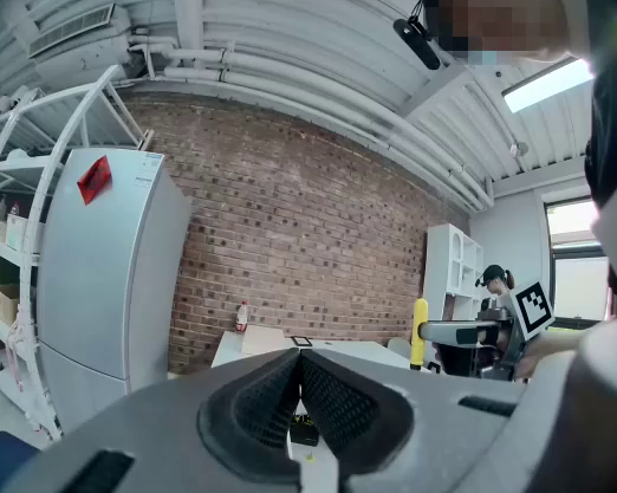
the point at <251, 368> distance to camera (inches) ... 2.8
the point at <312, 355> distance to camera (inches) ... 3.6
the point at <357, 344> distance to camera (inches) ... 50.4
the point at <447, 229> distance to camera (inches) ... 61.1
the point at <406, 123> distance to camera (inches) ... 50.7
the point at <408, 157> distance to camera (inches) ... 66.1
